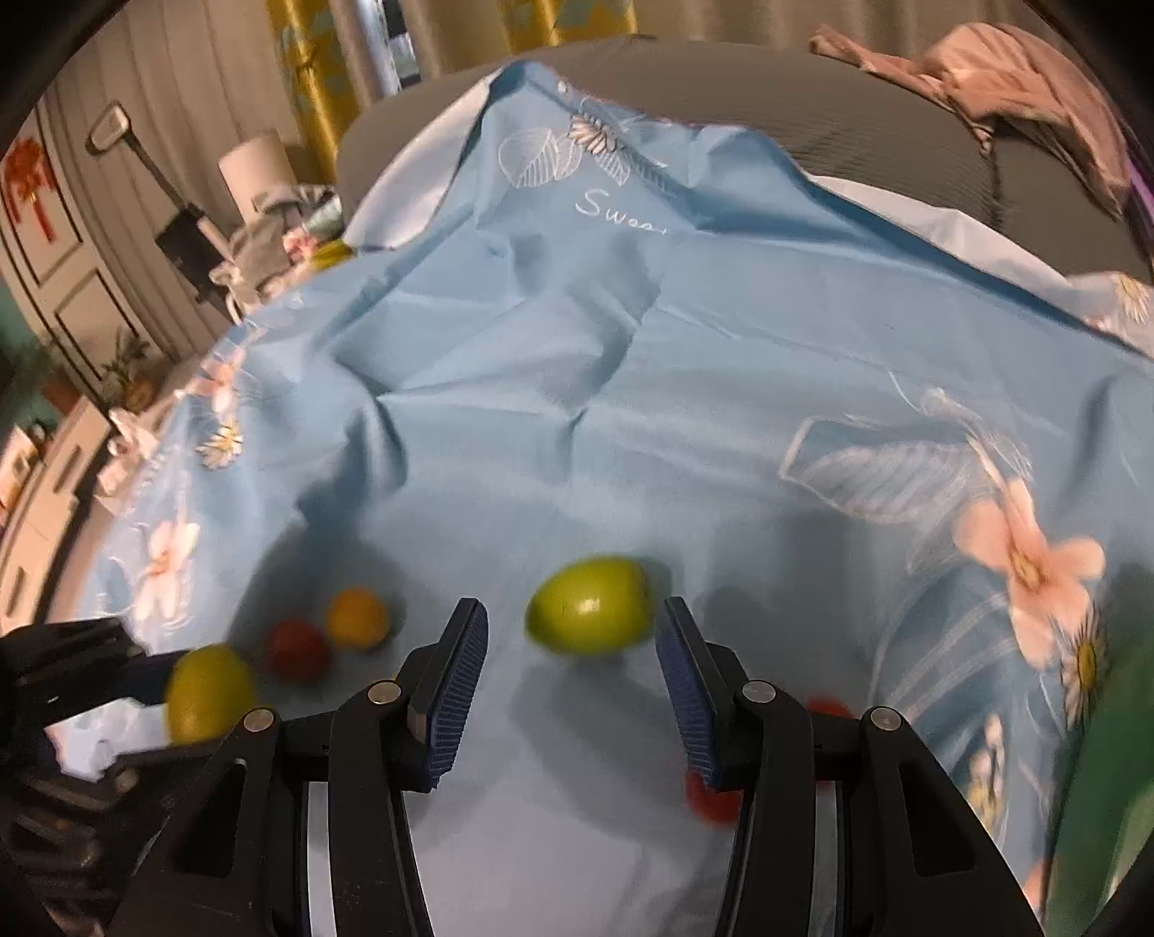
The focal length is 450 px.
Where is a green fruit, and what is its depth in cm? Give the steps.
Location: (591, 606)
Edges: (525, 615), (649, 599)
Apparent size = sqrt((649 - 525)^2 + (615 - 599)^2) = 125 px
Actual size ≈ 4.0 cm
Distance = focal length * actual size / apparent size = 450 * 4.0 / 125 = 14.4 cm
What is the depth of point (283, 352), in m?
0.283
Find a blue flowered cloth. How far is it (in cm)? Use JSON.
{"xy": [642, 343], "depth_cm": 22.5}
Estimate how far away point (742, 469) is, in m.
0.159
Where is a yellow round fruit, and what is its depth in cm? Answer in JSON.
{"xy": [358, 616], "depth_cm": 15.1}
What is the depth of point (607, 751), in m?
0.128
